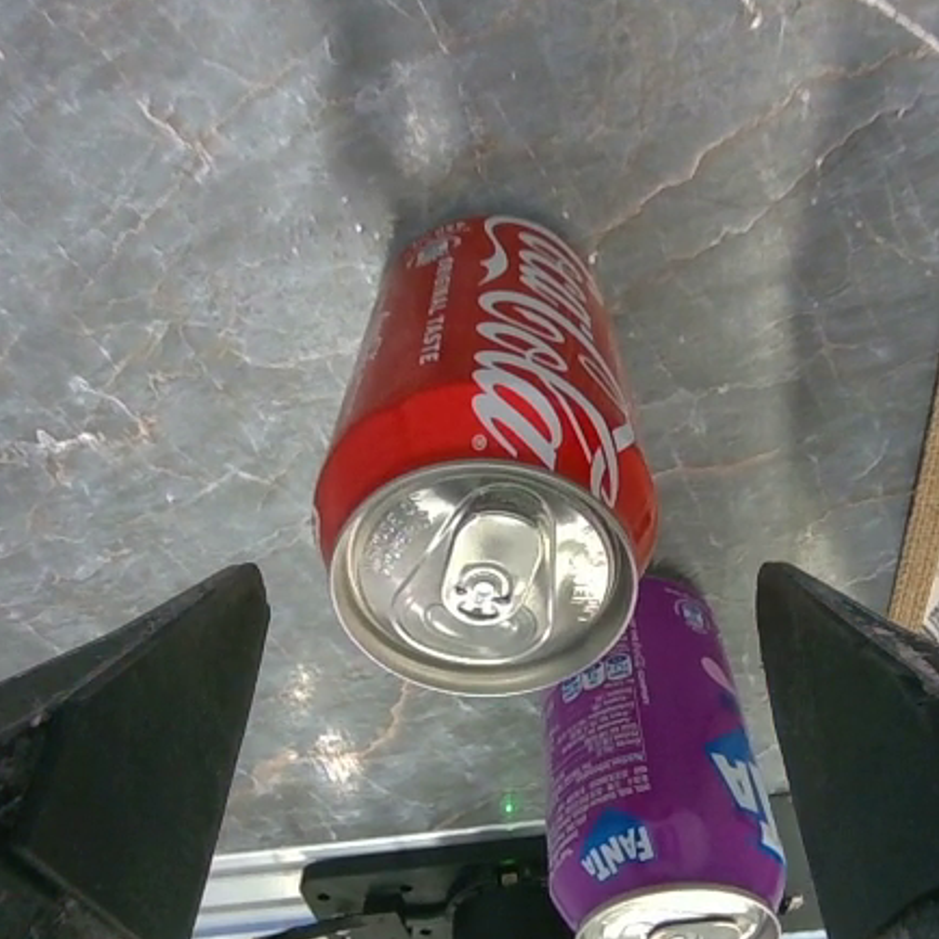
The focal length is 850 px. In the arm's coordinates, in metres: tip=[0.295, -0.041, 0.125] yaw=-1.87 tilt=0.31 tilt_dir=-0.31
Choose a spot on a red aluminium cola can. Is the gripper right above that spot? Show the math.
Red aluminium cola can: at (485, 492)
Going straight down, the gripper lands at: (506, 572)
Error right in the image ≈ -0.003 m
Error up in the image ≈ 0.018 m
Image right, in the arm's axes = (cos(yaw), sin(yaw)) = (cos(-1.87), sin(-1.87)) = (-0.295, -0.956)
Image up, in the arm's axes = (-sin(yaw), cos(yaw)) = (0.956, -0.295)
Move = error right · image right + error up · image up = -0.003 · (-0.295, -0.956) + 0.018 · (0.956, -0.295) = (0.018, -0.002) m
Target = tip + move = (0.295, -0.041) + (0.018, -0.002) = (0.313, -0.043) m
Length of the move = √(0.018² + (-0.002)²) = 0.018 m
Lined up (within 0.02 m)? 0.018 < 0.02, so yes
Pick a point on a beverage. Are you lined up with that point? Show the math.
Beverage: at (667, 860)
Going straight down, the gripper lands at: (506, 572)
Error right in the image ≈ 0.039 m
Error up in the image ≈ -0.099 m
Image right, in the arm's axes = (cos(yaw), sin(yaw)) = (cos(-1.87), sin(-1.87)) = (-0.295, -0.956)
Image up, in the arm's axes = (-sin(yaw), cos(yaw)) = (0.956, -0.295)
Move = error right · image right + error up · image up = 0.039 · (-0.295, -0.956) + (-0.099) · (0.956, -0.295) = (-0.106, -0.008) m
Target = tip + move = (0.295, -0.041) + (-0.106, -0.008) = (0.189, -0.049) m
Length of the move = √((-0.106)² + (-0.008)²) = 0.106 m
Lined up (within 0.02 m)? 0.106 ≥ 0.02, so no
